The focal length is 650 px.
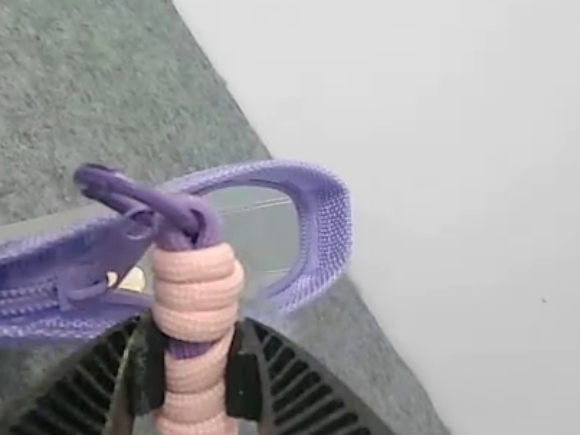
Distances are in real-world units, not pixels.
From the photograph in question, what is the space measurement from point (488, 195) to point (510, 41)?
0.363 feet

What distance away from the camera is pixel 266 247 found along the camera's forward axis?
0.497 meters

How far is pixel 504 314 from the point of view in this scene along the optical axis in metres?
0.514

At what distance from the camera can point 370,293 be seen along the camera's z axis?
560 mm

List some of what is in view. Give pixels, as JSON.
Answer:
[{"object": "pink cord", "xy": [196, 300]}]

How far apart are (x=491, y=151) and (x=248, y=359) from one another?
1.331 feet

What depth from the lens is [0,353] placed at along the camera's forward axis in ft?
1.027

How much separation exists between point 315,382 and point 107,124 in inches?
14.38

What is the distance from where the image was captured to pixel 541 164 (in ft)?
1.546

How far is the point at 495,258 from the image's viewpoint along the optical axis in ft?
1.656

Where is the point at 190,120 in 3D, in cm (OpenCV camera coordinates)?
(-7.8, -7.6, 50.4)

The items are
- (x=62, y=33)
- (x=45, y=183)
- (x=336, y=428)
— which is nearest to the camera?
(x=336, y=428)

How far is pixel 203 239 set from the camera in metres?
0.124

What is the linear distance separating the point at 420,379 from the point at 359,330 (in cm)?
7.5

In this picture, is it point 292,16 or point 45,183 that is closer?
point 45,183

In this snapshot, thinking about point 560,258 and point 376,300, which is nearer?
point 560,258

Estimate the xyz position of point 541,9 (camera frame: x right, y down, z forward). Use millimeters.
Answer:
(167, -138, 445)

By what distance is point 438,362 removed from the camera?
552mm
